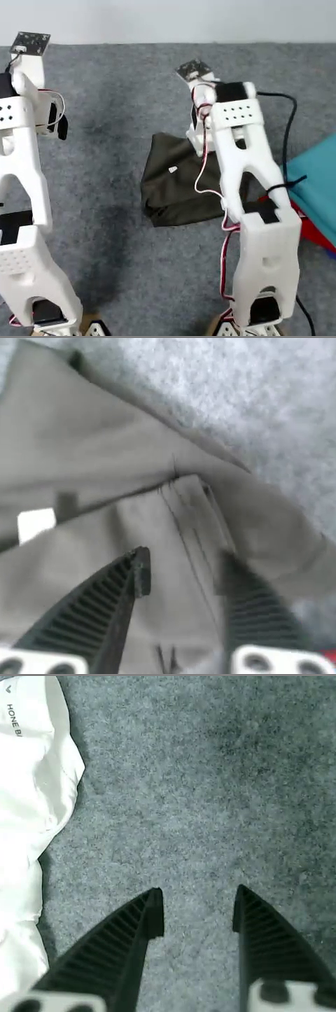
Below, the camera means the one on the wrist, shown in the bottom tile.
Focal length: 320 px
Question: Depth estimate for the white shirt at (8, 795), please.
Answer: I'd estimate 20 centimeters.

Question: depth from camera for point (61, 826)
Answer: Looks like 21 centimeters.

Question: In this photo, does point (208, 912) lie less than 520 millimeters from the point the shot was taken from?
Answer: yes

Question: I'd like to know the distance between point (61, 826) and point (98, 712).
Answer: Best guess: 8 centimeters.

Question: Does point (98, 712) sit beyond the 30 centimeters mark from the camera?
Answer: no

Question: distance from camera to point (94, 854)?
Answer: Somewhere near 23 centimeters.

